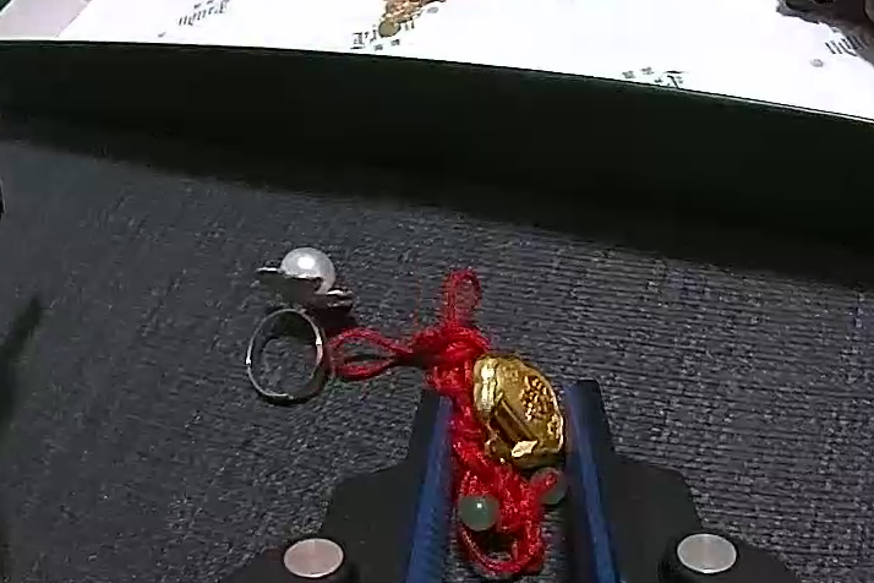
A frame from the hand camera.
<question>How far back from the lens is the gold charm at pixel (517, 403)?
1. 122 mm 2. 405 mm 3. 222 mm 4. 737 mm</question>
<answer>1</answer>
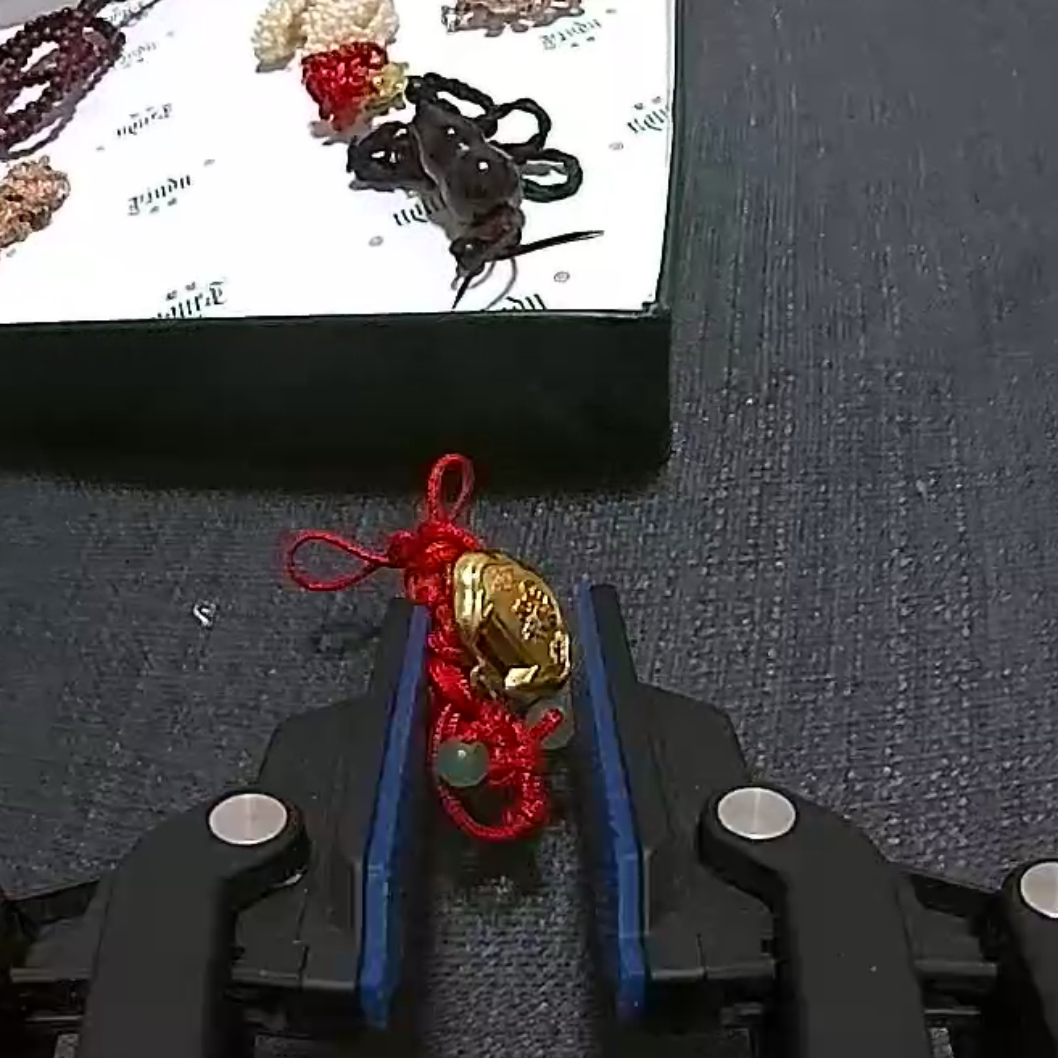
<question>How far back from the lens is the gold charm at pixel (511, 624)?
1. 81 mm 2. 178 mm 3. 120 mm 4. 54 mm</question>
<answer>3</answer>
